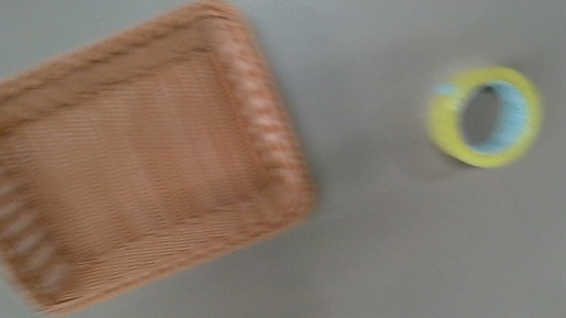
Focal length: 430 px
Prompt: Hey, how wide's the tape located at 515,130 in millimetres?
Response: Close to 125 millimeters.

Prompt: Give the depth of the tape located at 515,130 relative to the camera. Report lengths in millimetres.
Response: Depth: 495 millimeters.

